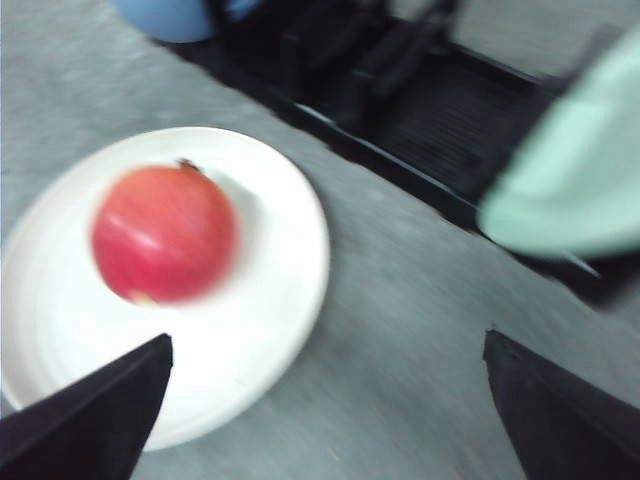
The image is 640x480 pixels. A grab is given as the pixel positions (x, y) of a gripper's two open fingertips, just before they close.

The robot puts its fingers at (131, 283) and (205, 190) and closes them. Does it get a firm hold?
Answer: No

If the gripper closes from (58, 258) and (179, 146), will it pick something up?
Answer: No

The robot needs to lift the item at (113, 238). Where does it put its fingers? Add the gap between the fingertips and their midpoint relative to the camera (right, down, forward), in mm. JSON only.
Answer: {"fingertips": [[96, 293], [217, 172]], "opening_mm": 89, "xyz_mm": [-90, -5, 243]}

